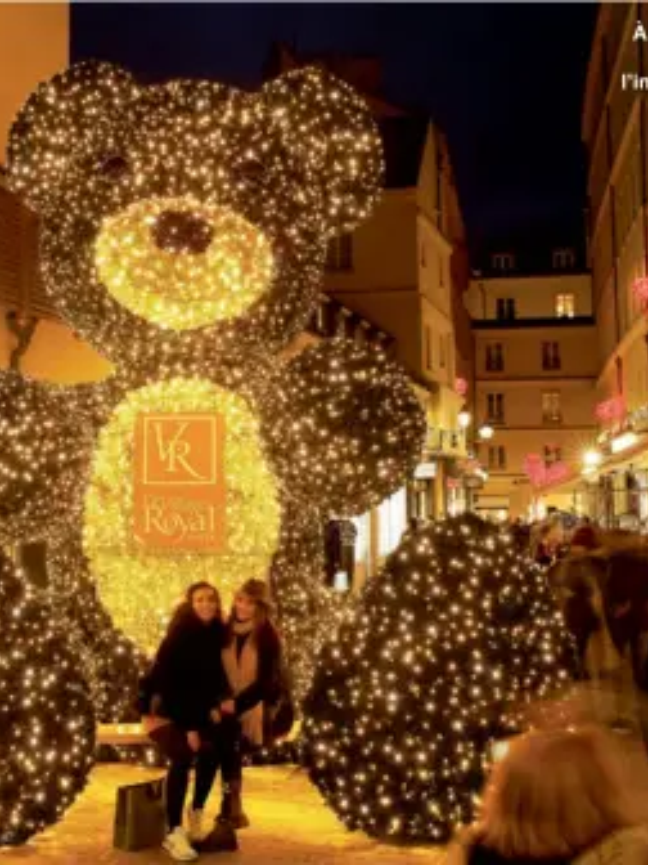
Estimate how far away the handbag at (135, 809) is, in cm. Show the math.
Edge pixels: (138, 781), (138, 851)
Real size ≈ 33.1 cm
Size in the image = 851 - 781 = 70 px
Focal length ≈ 1220 px
Distance from the camera = focal length × real size / size in the image = 1220 × 33.1 / 70 = 576.9 cm
